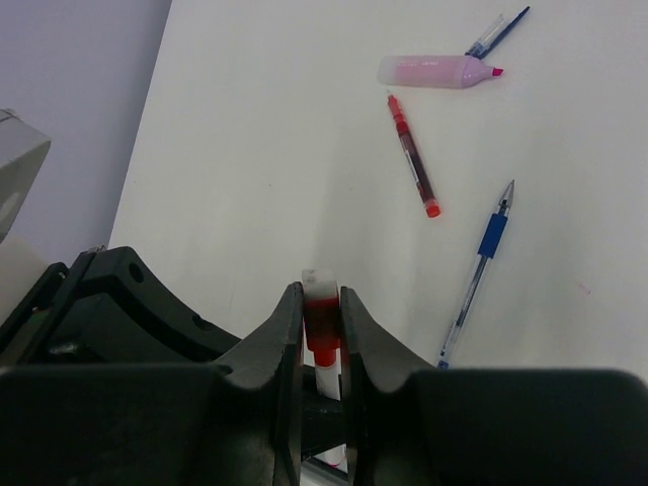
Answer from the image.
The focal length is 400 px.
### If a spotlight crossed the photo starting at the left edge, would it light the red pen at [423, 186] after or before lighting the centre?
After.

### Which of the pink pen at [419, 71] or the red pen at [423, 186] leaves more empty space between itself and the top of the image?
The red pen.

